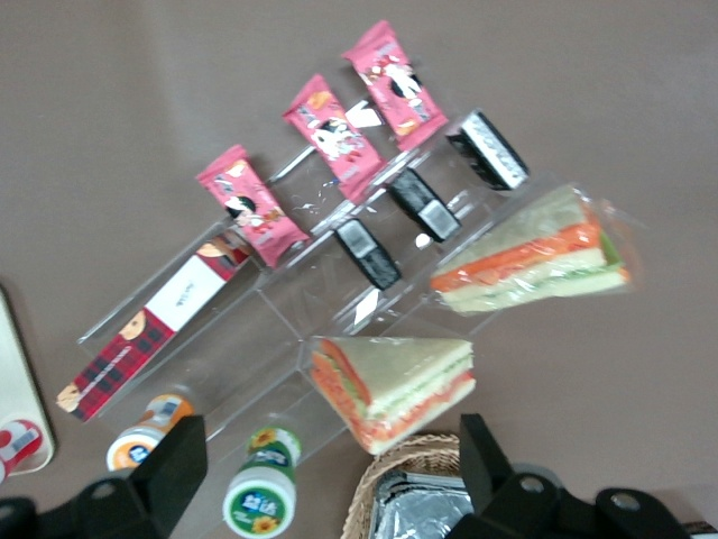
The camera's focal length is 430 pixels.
Tell me: the sandwich at (531, 254) or pixel (686, 458), which is nearer the camera?
A) pixel (686, 458)
B) the sandwich at (531, 254)

B

Which is closer: pixel (553, 411), pixel (629, 76)?
A) pixel (553, 411)
B) pixel (629, 76)

B

how far between pixel (478, 465) and the sandwich at (531, 254)
A) 22.8 cm
B) 36.9 cm
C) 96.4 cm
D) 59.6 cm

A

how far away is pixel (553, 411) from pixel (629, 76)
A) 13.4 cm
B) 19.8 cm
C) 29.3 cm
D) 43.4 cm

D

Pixel (478, 465) nearer to the lens than pixel (638, 442)?
A) No
B) Yes

B

